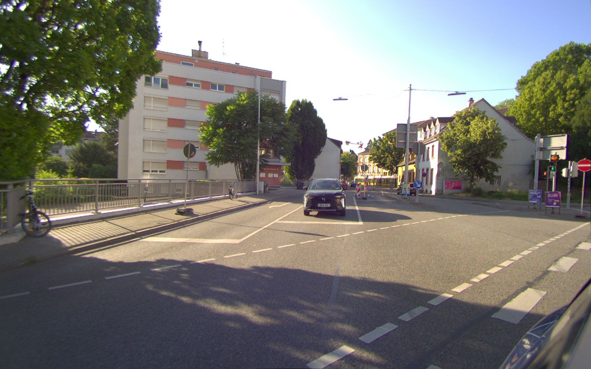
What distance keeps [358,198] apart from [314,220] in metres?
13.9

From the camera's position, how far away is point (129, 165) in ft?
129

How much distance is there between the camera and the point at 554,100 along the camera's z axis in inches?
1484

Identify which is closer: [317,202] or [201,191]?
[317,202]

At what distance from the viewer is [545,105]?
38153 millimetres

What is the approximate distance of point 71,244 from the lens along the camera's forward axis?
701 centimetres

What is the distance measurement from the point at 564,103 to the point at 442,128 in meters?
13.3

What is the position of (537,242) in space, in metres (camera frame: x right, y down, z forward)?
(6.00, 1.45, 7.45)

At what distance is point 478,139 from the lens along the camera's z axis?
31146 mm

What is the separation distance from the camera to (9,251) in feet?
20.2

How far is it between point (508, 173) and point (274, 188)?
28527mm

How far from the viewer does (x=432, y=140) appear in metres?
41.4

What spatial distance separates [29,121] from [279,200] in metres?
17.0

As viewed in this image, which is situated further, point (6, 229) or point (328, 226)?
point (328, 226)

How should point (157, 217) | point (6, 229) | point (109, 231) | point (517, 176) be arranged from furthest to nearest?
point (517, 176)
point (157, 217)
point (109, 231)
point (6, 229)

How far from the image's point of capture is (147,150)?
40272 millimetres

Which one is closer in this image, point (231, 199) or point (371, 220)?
point (371, 220)

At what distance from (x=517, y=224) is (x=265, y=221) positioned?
923cm

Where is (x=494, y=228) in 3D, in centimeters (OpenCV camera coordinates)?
(646, 147, 974)

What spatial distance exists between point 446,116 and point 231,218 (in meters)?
37.3

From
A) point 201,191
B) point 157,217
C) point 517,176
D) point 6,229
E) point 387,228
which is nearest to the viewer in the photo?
point 6,229

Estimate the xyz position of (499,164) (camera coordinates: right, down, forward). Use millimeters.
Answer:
(22031, -1722, 32380)

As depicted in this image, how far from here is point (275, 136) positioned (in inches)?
1176
